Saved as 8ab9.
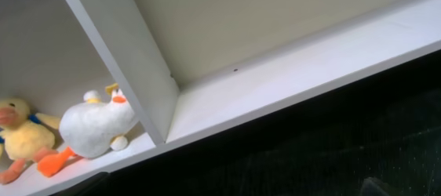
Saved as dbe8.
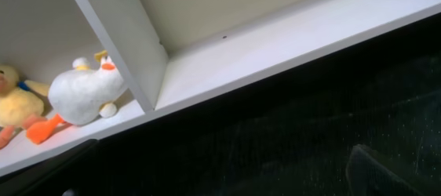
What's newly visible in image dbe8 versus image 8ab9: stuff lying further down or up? down
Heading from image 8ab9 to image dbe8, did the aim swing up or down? down
